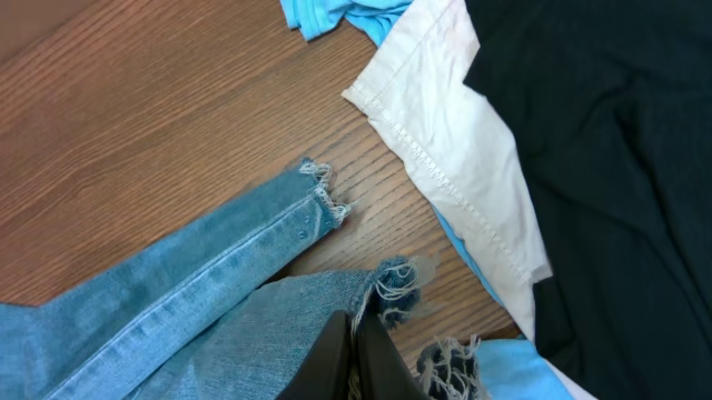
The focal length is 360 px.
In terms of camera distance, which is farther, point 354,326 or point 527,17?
point 527,17

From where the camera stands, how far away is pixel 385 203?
311 mm

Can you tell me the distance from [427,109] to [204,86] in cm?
21.3

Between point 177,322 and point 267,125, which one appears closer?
point 177,322

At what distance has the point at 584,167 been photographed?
253mm

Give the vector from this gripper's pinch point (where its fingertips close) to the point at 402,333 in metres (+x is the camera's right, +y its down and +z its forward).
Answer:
(0.041, 0.077, 0.203)

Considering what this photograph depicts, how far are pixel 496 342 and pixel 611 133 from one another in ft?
0.58

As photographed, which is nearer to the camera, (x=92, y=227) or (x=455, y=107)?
(x=455, y=107)

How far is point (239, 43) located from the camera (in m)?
0.35

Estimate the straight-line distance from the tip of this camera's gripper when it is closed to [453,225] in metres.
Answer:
0.20

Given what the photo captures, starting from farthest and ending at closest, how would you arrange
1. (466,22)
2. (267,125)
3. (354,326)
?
(267,125) → (466,22) → (354,326)

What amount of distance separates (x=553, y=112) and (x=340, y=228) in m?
0.19

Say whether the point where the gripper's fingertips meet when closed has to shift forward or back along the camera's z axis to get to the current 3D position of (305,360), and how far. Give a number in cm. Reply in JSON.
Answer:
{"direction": "back", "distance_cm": 2.9}

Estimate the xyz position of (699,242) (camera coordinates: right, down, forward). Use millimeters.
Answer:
(230, 29, 237)

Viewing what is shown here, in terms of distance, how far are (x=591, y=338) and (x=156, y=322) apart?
1.095 ft

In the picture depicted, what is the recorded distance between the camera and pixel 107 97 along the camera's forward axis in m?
0.36

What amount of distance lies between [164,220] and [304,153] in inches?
5.74

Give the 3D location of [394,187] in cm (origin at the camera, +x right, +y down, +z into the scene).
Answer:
(3.6, -1.0, 31.2)

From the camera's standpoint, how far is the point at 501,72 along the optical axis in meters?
0.28

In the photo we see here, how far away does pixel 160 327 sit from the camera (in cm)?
29.9

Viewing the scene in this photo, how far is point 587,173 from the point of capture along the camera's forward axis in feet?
0.83

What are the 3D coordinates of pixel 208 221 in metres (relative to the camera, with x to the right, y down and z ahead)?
(-0.127, 0.020, 0.318)

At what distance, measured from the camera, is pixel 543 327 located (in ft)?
0.86

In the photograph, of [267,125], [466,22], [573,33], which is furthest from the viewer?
[267,125]

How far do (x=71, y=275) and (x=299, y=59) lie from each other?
0.977ft

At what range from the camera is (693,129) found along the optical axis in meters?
0.25

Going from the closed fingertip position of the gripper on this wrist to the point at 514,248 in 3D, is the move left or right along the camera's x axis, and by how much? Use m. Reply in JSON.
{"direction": "right", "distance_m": 0.124}
